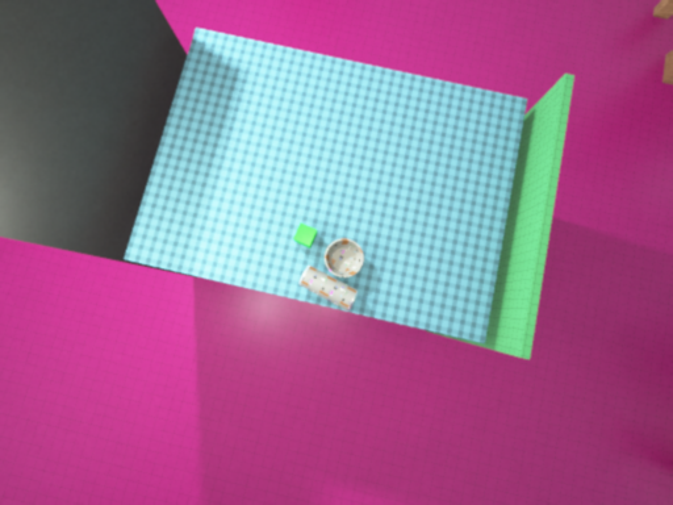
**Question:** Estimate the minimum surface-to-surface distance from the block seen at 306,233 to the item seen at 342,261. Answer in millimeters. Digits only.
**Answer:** 40

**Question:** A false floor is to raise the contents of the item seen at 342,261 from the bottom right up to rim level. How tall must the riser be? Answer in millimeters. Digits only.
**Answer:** 34

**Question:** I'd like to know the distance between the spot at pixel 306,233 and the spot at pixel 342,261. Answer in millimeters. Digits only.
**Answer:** 110

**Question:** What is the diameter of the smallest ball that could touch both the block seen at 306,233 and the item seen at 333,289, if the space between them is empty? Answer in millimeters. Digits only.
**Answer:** 44

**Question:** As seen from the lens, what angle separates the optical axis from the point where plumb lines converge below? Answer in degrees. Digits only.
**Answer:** 8

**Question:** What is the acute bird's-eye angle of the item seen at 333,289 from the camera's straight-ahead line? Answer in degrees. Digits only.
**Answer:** 63

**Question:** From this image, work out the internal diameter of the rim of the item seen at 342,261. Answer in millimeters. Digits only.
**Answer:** 84

